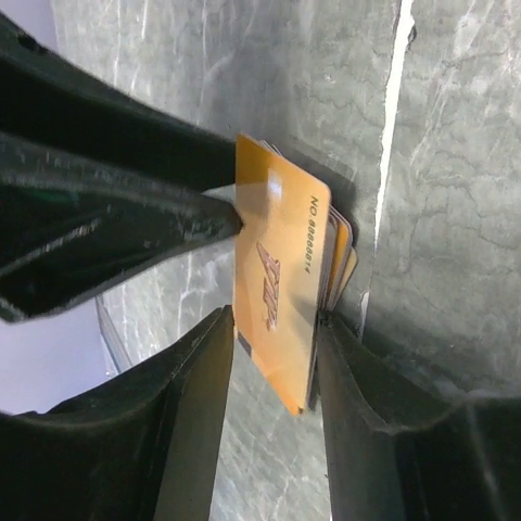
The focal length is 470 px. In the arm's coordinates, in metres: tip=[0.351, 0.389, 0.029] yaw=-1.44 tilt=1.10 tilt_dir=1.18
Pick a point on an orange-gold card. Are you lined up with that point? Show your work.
Orange-gold card: at (282, 195)
Going straight down, the gripper lands at: (299, 310)
Gap right in the picture ≈ -0.008 m
Gap up in the picture ≈ 0.036 m
Picture right, in the arm's axes = (cos(yaw), sin(yaw)) = (cos(-1.44), sin(-1.44)) = (0.130, -0.991)
Picture up, in the arm's axes = (-sin(yaw), cos(yaw)) = (0.991, 0.130)
Move = gap right × picture right + gap up × picture up = -0.008 × (0.130, -0.991) + 0.036 × (0.991, 0.130) = (0.035, 0.013) m
New position = tip + move = (0.351, 0.389) + (0.035, 0.013) = (0.386, 0.402) m
Distance to move = √(0.035² + 0.013²) = 0.037 m
Lined up (within 0.02 m)? 0.037 ≥ 0.02, so no
